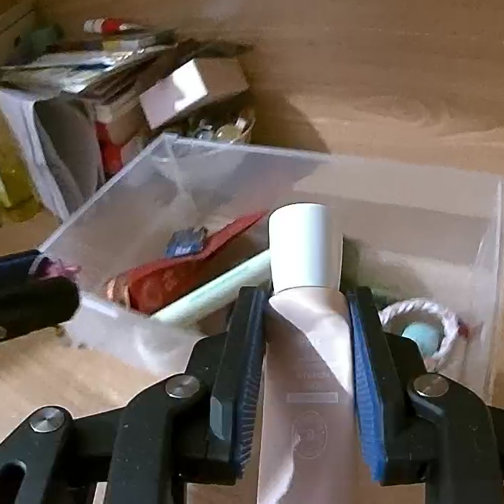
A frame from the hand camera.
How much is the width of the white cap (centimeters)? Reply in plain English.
Roughly 2.0 cm.

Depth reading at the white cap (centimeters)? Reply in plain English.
Depth: 12.3 cm.

